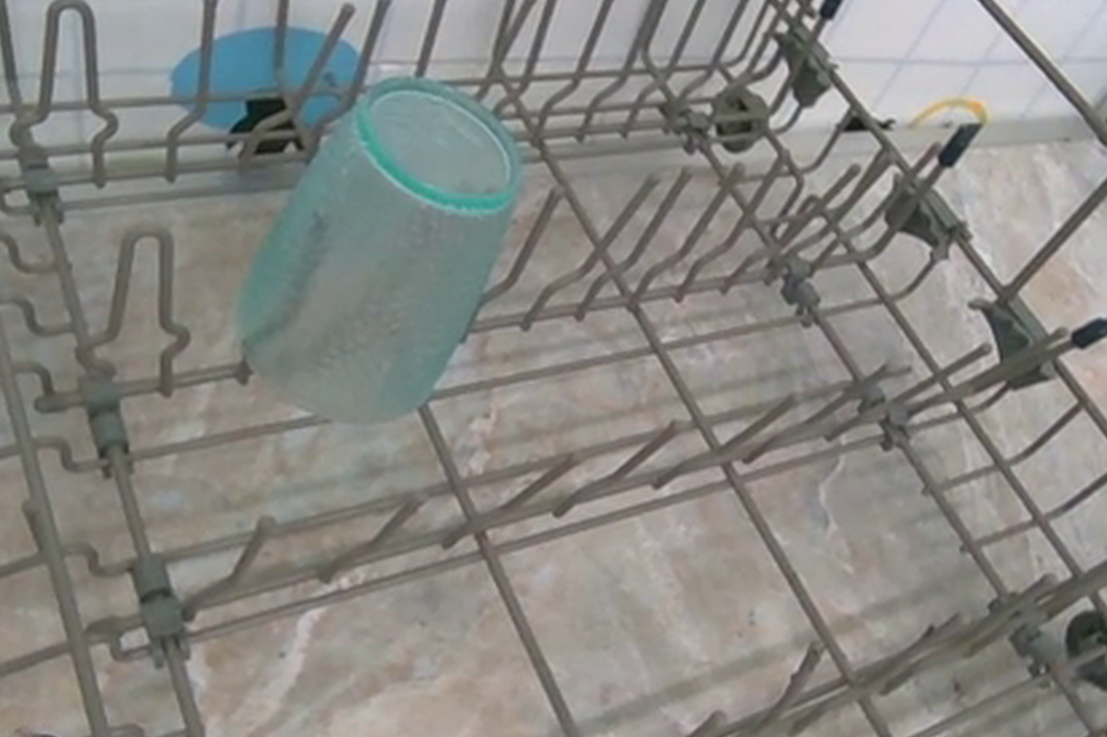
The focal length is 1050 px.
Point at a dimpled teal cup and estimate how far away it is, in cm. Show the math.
Position in the image: (373, 263)
Endpoints: (305, 404), (460, 95)
Apparent span = sqrt((460 - 305)^2 + (404 - 95)^2) = 346 px
True span: about 11.3 cm
Distance from the camera = focal length * true span / apparent span = 1050 * 11.3 / 346 = 34.3 cm
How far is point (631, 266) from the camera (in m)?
0.52
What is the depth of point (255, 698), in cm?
35.0
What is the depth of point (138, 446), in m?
0.39
